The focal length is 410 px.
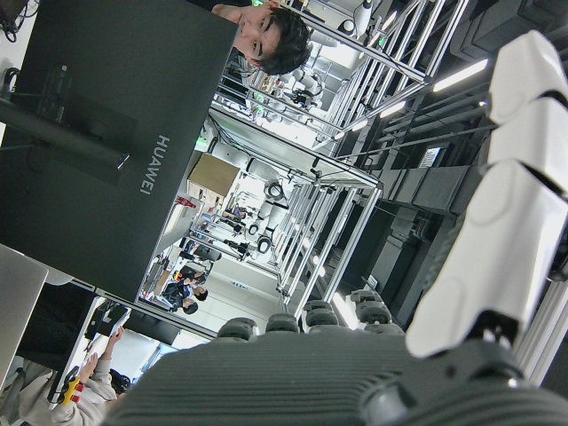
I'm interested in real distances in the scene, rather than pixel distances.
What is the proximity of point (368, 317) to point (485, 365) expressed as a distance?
4.23 inches

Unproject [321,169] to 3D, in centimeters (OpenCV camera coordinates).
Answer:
(20.7, -26.7, 233.4)

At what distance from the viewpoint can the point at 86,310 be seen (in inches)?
86.76

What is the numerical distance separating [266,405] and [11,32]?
2.985 feet

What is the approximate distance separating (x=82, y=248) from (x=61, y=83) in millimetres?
289

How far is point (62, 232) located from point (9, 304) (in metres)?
0.231

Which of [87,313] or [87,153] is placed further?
[87,313]

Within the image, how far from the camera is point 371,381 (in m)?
0.097

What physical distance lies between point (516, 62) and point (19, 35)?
3.066 feet

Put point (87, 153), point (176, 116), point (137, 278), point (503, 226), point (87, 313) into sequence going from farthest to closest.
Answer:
point (87, 313), point (137, 278), point (176, 116), point (87, 153), point (503, 226)

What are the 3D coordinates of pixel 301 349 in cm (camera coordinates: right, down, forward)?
(0.4, 3.6, 11.0)

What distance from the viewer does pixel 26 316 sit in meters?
0.836

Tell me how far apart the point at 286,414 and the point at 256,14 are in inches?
50.59

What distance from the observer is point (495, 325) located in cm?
8.9

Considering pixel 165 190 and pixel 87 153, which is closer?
pixel 87 153

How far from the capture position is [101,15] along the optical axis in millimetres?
668

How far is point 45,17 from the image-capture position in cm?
67.4

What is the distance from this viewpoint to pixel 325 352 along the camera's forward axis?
0.108 m

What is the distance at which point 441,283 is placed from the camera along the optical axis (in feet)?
0.329

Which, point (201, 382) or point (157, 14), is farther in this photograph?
point (157, 14)

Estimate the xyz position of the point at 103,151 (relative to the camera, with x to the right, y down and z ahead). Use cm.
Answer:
(-27.9, -9.9, 63.0)

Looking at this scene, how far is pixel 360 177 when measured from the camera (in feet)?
7.446

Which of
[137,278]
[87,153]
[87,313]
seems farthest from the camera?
[87,313]
